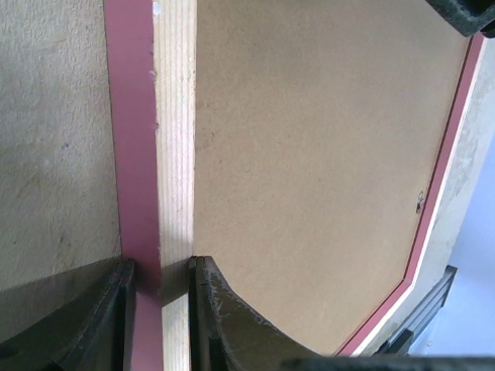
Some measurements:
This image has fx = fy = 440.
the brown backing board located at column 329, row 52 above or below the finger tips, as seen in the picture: above
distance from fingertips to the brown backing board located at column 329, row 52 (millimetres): 133
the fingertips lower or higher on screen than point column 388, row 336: higher
